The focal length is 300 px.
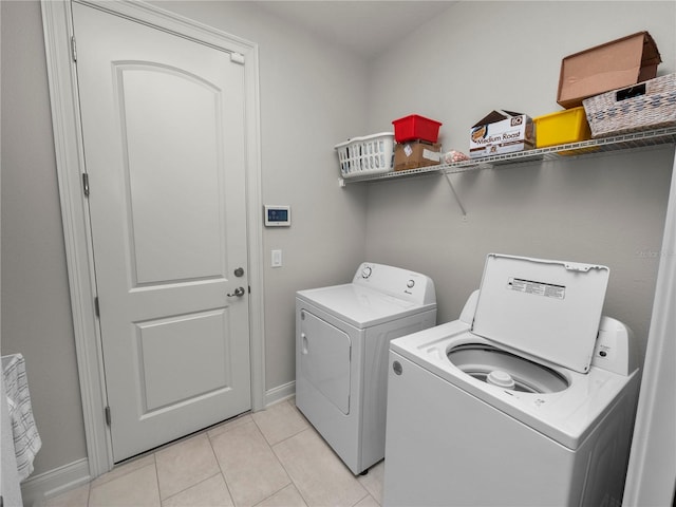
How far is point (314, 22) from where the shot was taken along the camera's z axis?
199 cm

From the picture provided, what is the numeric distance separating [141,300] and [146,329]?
0.56 feet

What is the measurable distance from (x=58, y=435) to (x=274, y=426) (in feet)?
3.71

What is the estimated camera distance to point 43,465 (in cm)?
148

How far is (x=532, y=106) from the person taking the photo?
4.87 feet

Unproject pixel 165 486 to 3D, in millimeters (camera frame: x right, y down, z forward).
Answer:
(-907, 1223, 1565)

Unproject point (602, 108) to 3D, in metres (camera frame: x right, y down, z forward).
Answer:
(0.93, -0.51, 1.05)

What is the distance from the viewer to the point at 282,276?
216 centimetres

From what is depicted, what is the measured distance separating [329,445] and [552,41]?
248 centimetres

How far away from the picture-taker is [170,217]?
1.70m

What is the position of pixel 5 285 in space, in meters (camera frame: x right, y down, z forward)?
(-1.47, 0.14, 1.32)

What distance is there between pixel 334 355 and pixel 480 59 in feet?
6.14

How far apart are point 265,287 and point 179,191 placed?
81 cm

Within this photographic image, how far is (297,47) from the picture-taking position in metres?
2.04

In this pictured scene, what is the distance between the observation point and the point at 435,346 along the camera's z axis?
4.12 ft

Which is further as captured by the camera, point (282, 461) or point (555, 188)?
point (282, 461)

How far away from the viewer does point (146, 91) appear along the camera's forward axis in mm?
1569

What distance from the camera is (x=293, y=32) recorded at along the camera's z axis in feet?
6.58

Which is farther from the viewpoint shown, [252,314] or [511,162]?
[252,314]

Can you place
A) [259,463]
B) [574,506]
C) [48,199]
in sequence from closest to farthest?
[574,506], [48,199], [259,463]

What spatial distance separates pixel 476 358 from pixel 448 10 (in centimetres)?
203

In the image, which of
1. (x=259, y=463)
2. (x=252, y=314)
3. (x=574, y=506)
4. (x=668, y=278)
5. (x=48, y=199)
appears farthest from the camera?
(x=252, y=314)

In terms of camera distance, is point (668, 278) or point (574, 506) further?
point (574, 506)
